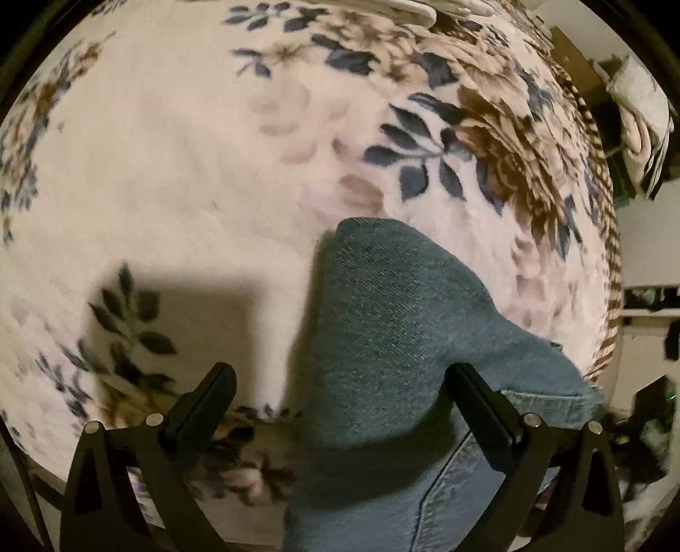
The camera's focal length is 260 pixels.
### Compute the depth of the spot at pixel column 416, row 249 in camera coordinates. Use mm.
107

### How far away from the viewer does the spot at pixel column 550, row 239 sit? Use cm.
17.1

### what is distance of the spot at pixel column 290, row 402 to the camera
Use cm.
13.1

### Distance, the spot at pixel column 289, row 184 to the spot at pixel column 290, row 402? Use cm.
11.4

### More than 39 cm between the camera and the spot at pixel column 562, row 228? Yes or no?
no

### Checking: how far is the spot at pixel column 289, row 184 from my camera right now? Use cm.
11.7

